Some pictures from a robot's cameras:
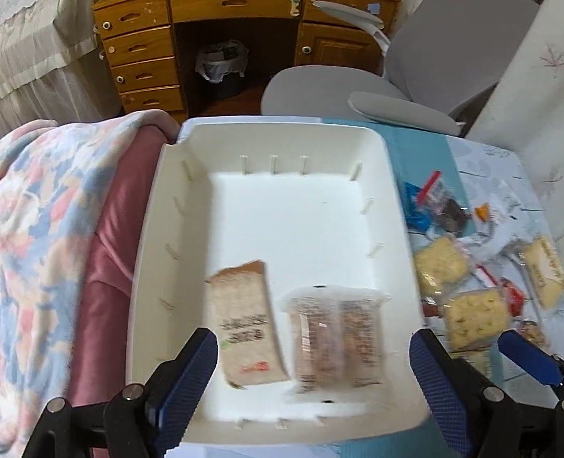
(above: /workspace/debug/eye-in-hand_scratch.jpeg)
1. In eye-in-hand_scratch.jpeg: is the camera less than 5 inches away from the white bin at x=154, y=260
no
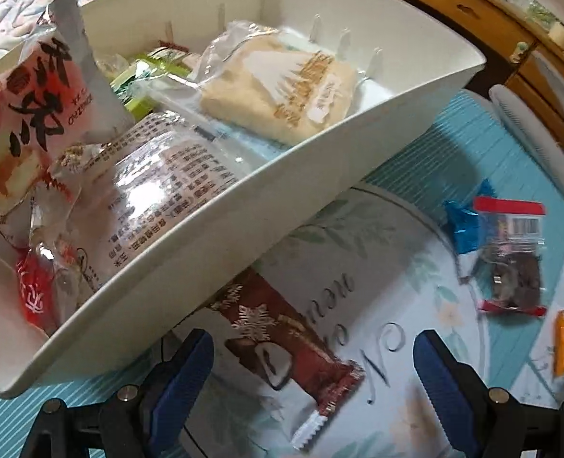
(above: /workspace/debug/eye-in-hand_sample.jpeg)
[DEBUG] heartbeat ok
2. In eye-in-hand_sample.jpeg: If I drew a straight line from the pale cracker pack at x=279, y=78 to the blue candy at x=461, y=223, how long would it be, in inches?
5.6 inches
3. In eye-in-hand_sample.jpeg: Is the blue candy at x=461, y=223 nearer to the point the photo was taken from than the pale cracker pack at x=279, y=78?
yes
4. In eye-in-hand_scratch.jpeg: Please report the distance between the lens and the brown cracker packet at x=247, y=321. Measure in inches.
11.3 inches
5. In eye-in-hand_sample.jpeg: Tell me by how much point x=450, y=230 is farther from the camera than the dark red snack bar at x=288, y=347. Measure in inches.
1.6 inches
